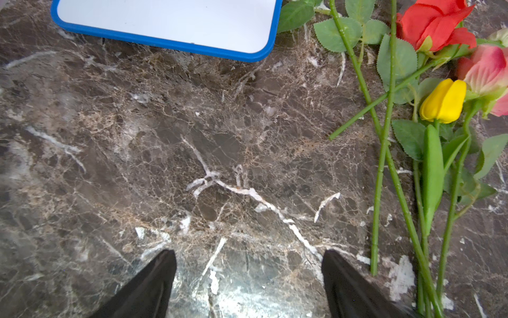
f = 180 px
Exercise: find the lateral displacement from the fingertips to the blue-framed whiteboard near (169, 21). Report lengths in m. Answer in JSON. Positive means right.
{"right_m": -0.072}
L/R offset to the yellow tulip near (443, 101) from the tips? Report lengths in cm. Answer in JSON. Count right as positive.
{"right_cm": 21.7}
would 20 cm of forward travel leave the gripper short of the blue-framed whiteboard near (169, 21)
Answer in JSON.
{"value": false}
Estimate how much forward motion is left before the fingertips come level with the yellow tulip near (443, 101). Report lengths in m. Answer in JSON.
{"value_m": 0.139}
